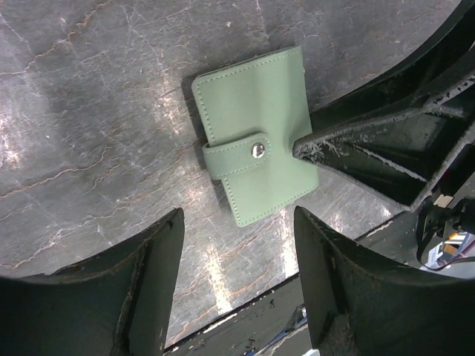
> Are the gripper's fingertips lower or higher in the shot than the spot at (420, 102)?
lower
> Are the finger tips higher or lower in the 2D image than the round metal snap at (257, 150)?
lower
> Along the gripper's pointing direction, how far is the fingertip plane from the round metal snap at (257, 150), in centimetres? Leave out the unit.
5.4
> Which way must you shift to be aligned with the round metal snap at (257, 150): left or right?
right
